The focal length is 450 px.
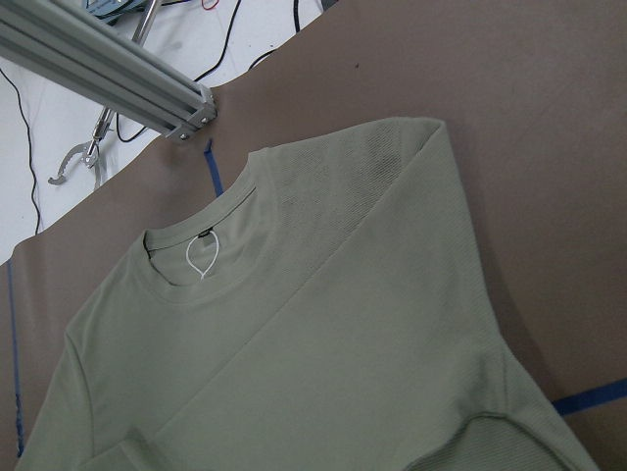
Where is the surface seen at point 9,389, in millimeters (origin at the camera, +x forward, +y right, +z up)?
(611, -414, -210)

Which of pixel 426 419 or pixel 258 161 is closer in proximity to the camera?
pixel 426 419

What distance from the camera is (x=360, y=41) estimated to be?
429 mm

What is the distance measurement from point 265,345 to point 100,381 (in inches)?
9.30

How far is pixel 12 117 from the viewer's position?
0.981 metres

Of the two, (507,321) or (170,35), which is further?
(170,35)

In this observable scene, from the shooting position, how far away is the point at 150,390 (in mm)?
478

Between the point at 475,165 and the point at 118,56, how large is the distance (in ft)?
1.037

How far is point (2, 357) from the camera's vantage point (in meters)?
0.634

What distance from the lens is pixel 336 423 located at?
0.365 metres

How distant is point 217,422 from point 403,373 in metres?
0.191

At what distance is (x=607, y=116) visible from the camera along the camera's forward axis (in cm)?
31.2

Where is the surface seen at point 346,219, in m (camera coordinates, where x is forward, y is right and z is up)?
(0.398, 0.028, 0.013)

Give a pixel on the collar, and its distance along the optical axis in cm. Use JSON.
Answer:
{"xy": [201, 250], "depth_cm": 48.0}

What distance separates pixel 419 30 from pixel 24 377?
0.637 m

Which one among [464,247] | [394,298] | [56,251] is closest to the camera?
[464,247]

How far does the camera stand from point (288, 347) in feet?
1.321

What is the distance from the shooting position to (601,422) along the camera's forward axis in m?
0.282
